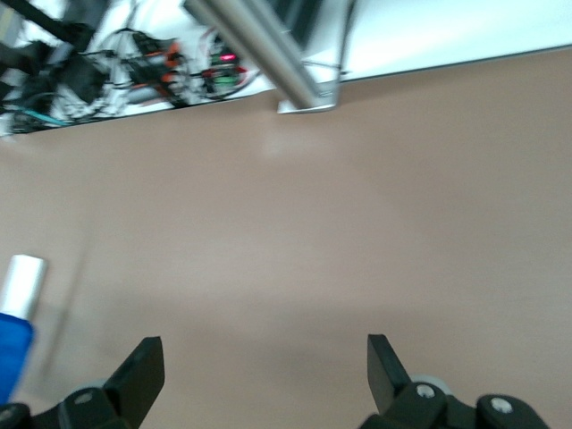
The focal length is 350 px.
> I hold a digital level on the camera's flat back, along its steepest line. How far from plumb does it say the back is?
57 deg
